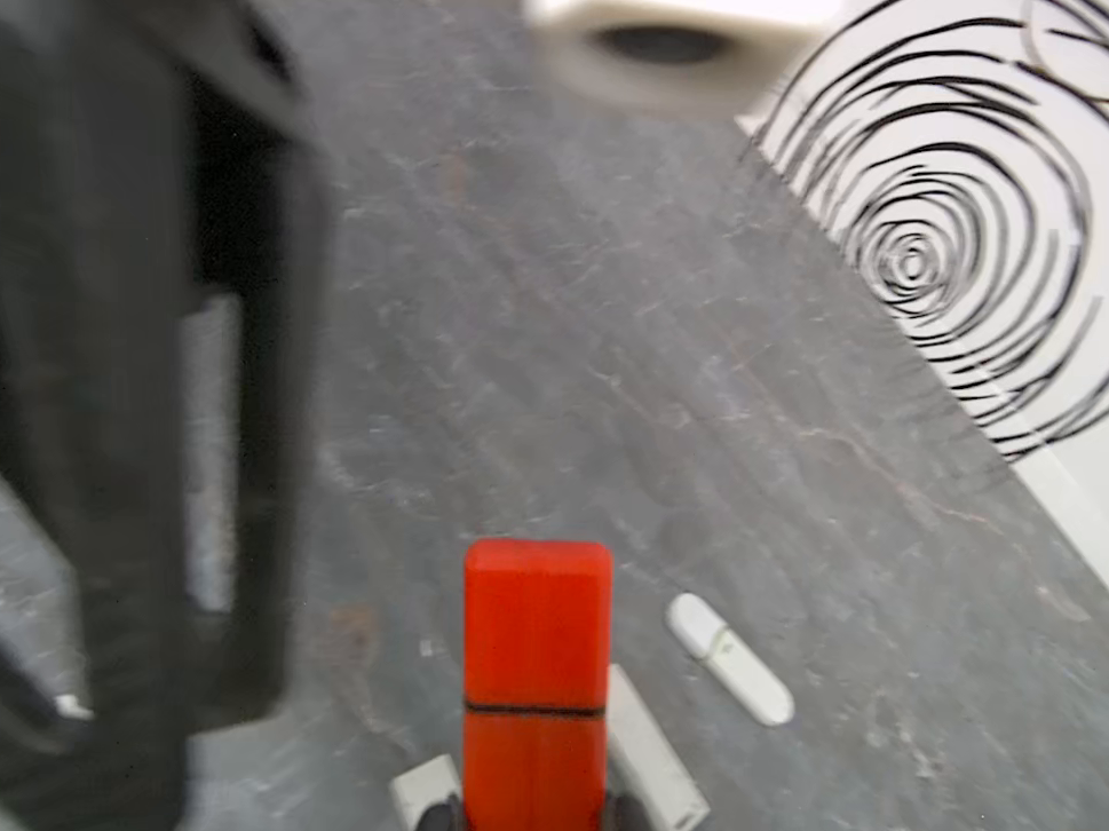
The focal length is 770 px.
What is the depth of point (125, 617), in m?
0.076
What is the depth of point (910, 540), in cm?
40.7
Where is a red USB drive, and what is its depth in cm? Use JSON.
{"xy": [539, 586], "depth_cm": 8.6}
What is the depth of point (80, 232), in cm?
6.4
